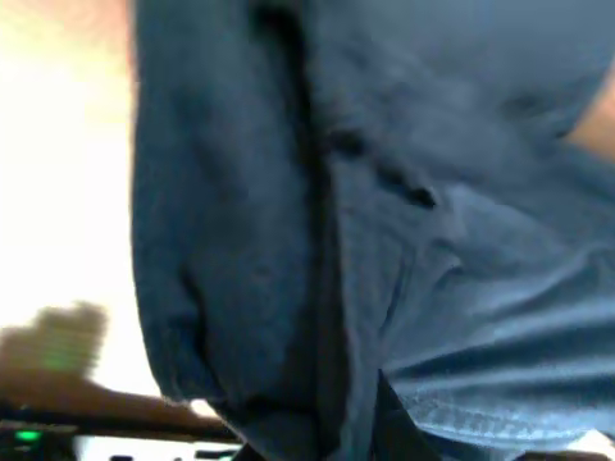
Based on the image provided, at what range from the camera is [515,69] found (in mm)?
375

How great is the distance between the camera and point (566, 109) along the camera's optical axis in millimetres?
412

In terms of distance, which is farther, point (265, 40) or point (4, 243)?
point (265, 40)

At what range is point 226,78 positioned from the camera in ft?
0.894

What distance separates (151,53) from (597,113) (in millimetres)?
444

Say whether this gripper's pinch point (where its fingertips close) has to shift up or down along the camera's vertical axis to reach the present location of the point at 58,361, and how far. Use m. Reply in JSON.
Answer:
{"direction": "down", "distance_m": 0.052}

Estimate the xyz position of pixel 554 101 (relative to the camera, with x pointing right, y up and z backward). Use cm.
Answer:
(25.0, 13.1, -40.4)

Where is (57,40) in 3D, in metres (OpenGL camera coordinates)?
(-0.143, 0.109, -0.246)

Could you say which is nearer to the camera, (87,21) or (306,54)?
(87,21)

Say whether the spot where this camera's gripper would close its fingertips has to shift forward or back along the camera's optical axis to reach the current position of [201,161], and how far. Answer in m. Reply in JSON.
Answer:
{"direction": "forward", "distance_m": 0.173}

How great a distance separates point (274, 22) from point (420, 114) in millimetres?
136

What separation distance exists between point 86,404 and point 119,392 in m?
0.021

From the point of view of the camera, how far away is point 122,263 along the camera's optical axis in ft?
0.928

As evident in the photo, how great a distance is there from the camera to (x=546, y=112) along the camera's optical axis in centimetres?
40.4

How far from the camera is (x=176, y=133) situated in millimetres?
268

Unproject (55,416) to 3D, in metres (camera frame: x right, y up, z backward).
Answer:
(-0.167, -0.124, -0.286)

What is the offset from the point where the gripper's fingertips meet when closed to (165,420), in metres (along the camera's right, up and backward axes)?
(-0.110, -0.108, -0.220)

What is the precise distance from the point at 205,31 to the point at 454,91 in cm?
21.0

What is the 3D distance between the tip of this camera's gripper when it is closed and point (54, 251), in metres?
0.236

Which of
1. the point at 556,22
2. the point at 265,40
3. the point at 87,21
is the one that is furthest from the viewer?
the point at 556,22

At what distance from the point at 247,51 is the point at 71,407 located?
0.877 feet

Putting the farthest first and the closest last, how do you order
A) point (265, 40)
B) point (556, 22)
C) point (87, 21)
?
1. point (556, 22)
2. point (265, 40)
3. point (87, 21)

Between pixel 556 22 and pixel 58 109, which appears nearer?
pixel 58 109

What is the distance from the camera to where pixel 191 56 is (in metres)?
0.267

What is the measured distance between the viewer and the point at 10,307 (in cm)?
26.4

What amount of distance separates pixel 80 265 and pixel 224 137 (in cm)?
12.3

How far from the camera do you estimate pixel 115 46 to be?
0.258 m
